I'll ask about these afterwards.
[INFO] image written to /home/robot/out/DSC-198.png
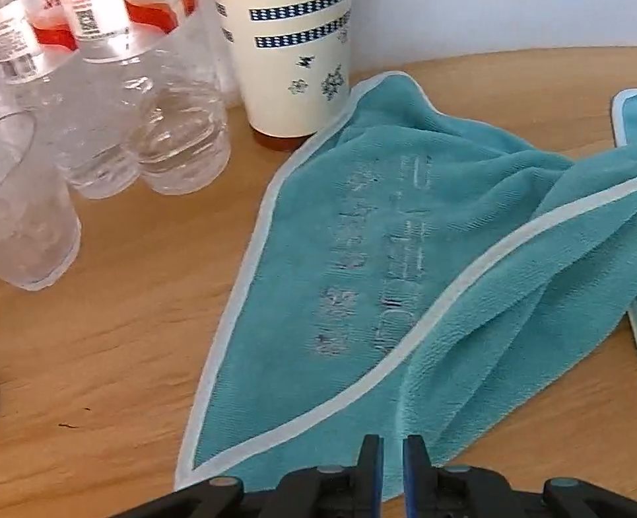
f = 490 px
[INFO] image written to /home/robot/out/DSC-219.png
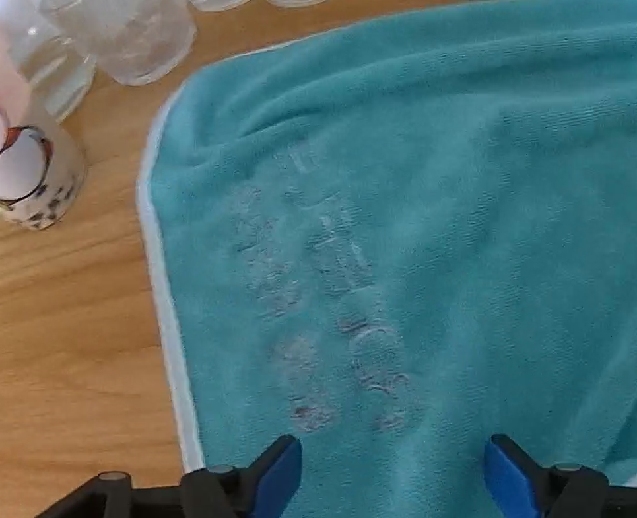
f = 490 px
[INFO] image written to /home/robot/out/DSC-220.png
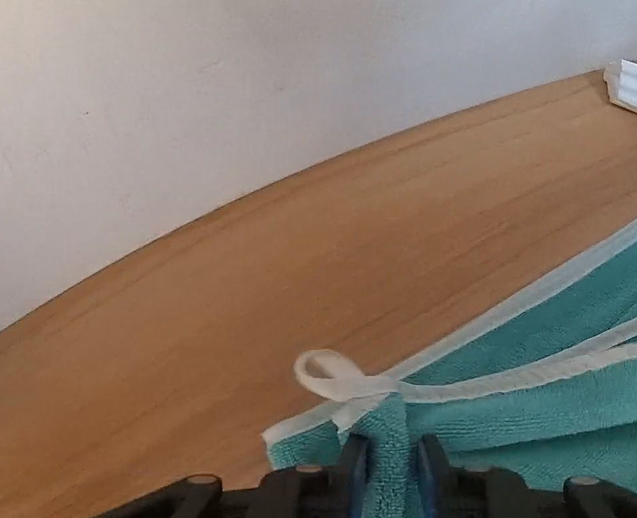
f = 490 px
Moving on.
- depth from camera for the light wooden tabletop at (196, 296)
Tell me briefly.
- Looks like 23.7 centimetres.
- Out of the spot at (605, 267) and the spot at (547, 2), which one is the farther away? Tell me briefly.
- Farther: the spot at (547, 2)
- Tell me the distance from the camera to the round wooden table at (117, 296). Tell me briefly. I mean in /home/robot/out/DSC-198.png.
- 26.2 centimetres, roughly.
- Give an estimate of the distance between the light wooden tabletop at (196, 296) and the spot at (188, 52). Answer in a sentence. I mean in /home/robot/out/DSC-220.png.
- I'd say 11.3 centimetres.
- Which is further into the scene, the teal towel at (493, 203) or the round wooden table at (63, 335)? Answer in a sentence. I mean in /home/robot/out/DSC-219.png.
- The round wooden table lies farther out.
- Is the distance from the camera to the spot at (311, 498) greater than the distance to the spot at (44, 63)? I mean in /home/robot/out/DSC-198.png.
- no
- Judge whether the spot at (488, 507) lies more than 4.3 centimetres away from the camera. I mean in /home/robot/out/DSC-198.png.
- yes
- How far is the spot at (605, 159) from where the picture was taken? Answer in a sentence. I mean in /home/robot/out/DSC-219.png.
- I'd estimate 18.1 centimetres.
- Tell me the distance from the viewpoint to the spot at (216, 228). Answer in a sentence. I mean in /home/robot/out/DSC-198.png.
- I'd say 27.9 centimetres.
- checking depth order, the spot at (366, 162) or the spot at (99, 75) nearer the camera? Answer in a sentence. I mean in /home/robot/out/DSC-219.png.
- I'd say the spot at (366, 162).
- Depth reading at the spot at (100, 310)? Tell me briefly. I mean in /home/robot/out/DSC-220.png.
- Somewhere near 23.5 centimetres.
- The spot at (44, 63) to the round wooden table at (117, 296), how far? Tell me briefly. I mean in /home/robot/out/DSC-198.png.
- Looks like 13.5 centimetres.
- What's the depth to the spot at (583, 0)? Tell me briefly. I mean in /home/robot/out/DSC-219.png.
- Approximately 21.0 centimetres.
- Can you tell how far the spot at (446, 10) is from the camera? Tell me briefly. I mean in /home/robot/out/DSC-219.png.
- Approximately 22.5 centimetres.
